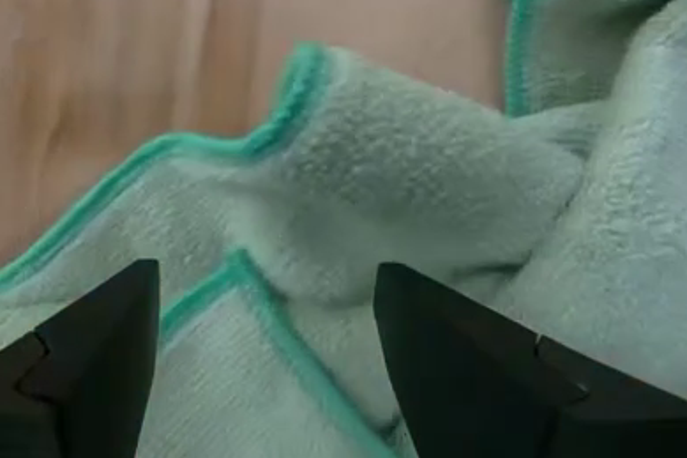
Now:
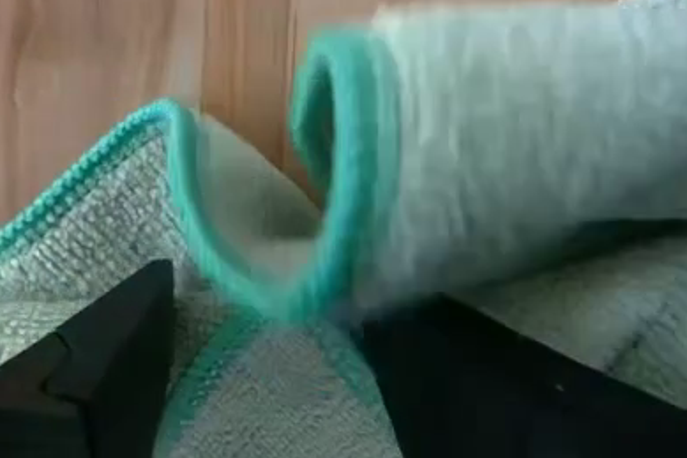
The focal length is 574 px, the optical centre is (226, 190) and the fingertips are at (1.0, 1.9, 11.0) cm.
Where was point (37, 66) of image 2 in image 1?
[67, 154]
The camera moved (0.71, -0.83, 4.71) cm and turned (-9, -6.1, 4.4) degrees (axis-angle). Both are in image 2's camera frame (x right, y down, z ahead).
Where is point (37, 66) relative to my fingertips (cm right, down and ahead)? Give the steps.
In image 1: (67, 154)
Lens distortion: small
Corrected for the turn = (67, 154) rotated by (9, 6.1, -4.4) degrees = (123, 74)
Disparity in x = 123 - 37 = 86 px
Pixels from centre = 123 - 226 = -103 px
Depth = (focal length * move right - pixels from centre * move ahead) / disparity = (574 * 0.71 - (-103) * 4.71) / 86 = (407.54 - (-485.13)) / 86 = 892.67 / 86 = 10.4 cm
Right of the camera = (x - centre x) * depth / focal length = (37 - 226) * 10.4 / 574 = -3.4 cm
Down from the camera = (y - centre y) * depth / focal length = (66 - 190) * 10.4 / 574 = -2.2 cm
Offset = (right, down, depth) - fingertips = (-3.4, -2.2, 10.4) - (1.0, 1.9, 11.0) = (-4.4, -4.1, -0.6) cm
If I closed now, would that point be between the fingertips? no
